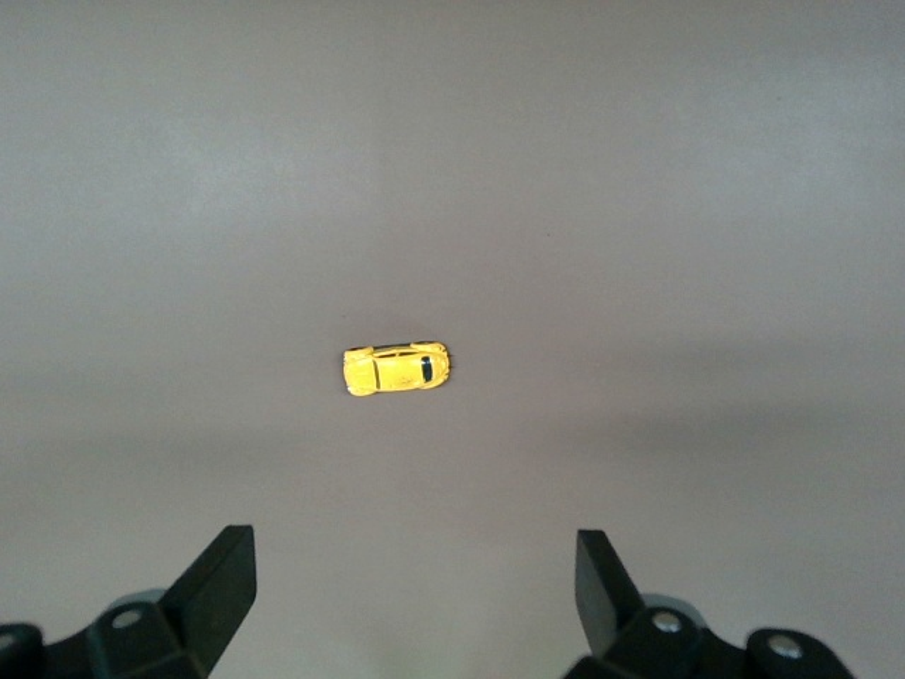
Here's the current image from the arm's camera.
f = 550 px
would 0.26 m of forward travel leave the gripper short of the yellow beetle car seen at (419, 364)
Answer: yes
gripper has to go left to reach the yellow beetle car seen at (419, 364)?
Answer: yes
